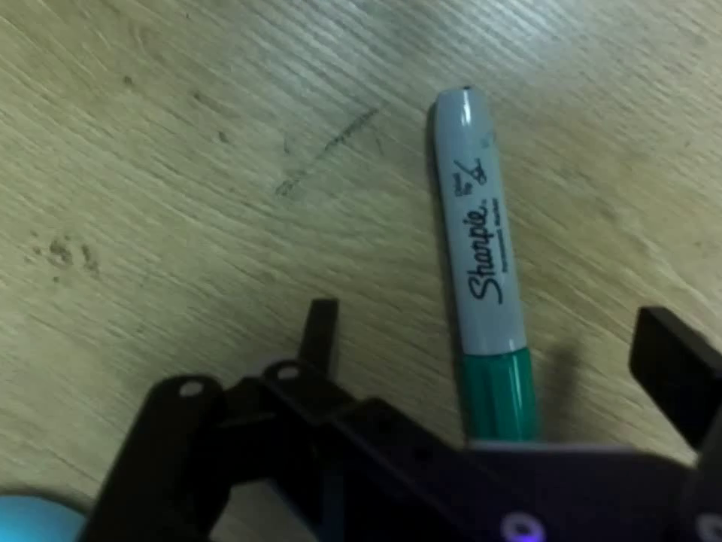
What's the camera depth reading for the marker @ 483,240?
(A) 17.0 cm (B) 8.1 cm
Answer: A
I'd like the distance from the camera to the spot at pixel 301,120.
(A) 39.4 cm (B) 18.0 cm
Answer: B
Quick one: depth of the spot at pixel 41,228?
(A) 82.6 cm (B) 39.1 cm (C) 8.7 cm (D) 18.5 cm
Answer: D
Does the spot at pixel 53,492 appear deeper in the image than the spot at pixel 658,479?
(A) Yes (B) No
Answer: A
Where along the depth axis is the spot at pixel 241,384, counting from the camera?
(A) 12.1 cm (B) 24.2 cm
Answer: A
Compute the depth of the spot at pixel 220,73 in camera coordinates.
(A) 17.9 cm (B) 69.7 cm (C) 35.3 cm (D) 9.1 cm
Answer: A
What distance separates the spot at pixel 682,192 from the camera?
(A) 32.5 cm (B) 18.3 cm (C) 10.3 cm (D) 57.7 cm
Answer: B
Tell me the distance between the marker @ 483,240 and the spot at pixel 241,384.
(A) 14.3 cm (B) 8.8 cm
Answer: B
